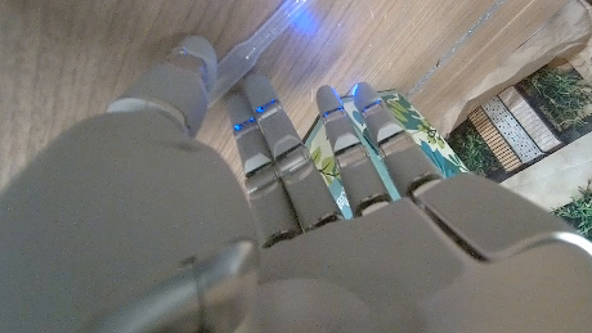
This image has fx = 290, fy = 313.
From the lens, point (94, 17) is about eleven centimetres away.
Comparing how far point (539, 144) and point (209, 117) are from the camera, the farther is point (539, 144).
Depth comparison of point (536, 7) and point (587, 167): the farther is point (587, 167).
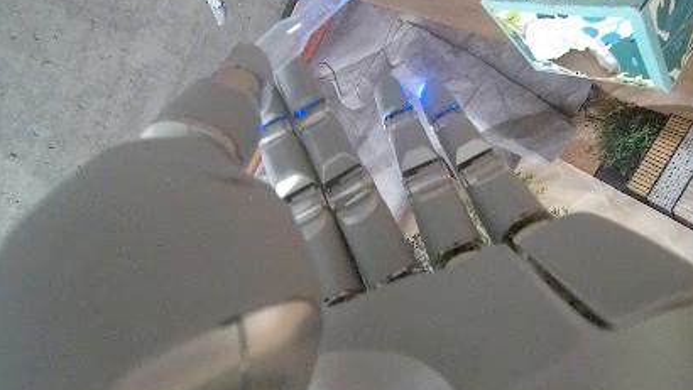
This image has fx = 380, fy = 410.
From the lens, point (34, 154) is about eighty-three centimetres away.
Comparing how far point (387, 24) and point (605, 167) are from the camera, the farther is point (387, 24).
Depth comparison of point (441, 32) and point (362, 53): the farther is point (362, 53).
